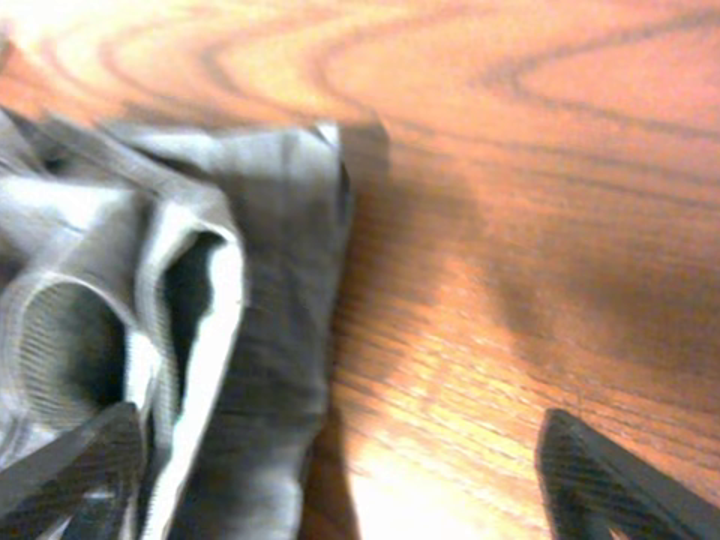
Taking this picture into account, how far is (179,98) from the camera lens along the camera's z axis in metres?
0.319

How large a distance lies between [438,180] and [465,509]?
0.139m

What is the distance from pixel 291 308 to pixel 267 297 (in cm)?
1.3

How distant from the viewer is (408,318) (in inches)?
8.43

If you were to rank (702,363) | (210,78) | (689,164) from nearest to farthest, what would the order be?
(702,363) → (689,164) → (210,78)

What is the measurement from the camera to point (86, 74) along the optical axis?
37.3cm

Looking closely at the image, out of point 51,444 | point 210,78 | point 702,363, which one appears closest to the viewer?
point 51,444

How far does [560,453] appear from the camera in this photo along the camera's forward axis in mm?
89

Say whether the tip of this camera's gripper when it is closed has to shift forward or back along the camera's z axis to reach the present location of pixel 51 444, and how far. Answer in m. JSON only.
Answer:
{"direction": "back", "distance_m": 0.023}

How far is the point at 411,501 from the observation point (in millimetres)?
191

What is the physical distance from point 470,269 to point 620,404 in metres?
0.075

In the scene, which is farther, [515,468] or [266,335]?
[266,335]

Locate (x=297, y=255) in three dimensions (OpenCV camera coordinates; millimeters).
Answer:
(-29, -7, 227)

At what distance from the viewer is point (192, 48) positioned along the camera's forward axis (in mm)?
331

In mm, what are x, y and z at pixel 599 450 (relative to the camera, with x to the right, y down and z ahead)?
(37, 28, 77)

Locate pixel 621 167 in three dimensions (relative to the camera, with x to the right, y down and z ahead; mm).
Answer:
(107, -42, 201)

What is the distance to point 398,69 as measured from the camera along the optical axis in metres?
0.259

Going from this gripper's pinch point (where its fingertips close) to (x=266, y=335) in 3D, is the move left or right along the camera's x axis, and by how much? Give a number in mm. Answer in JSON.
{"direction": "left", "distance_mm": 39}

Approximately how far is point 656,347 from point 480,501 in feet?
0.279

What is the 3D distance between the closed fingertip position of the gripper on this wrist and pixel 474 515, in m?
0.114

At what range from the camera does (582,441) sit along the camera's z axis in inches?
3.17

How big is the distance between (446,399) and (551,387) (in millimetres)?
40

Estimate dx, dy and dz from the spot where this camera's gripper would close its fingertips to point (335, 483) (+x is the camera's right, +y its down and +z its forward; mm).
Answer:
(-6, 55, 109)

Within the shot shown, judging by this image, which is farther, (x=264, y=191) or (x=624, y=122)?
(x=264, y=191)

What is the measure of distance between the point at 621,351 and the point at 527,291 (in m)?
0.040

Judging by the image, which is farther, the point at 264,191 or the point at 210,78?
the point at 210,78

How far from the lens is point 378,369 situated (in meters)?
0.212
